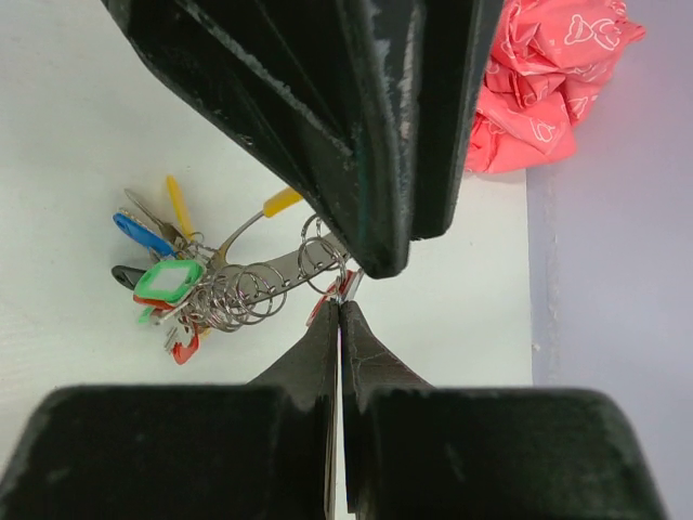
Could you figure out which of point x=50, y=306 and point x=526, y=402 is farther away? The more distant is point x=50, y=306.
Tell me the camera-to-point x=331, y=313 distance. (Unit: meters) I'd say 0.129 meters.
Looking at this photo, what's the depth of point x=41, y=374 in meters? 0.239 meters or so.
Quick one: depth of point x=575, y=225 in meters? Its depth is about 0.601 meters.
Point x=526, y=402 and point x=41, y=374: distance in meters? Looks like 0.285 meters.
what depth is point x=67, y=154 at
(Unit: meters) Its depth is about 0.248 meters.
